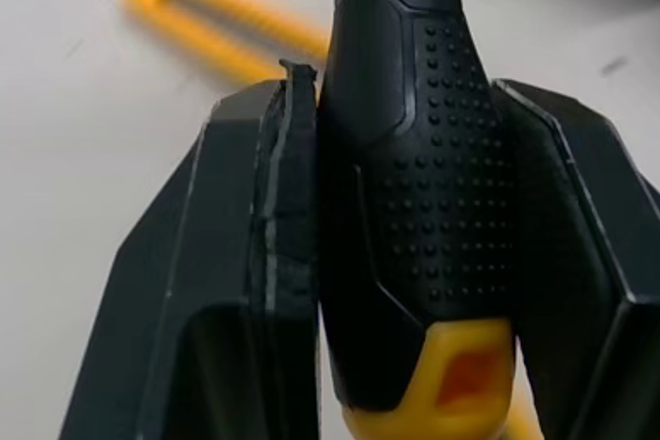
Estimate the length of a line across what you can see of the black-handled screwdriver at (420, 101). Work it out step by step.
Real span: about 2.2 cm
Endpoints: (320, 103), (493, 101)
Apparent span = sqrt((493 - 320)^2 + (103 - 101)^2) = 173 px
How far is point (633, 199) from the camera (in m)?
0.065
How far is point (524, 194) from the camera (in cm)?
7.6
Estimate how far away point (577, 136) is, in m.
0.072
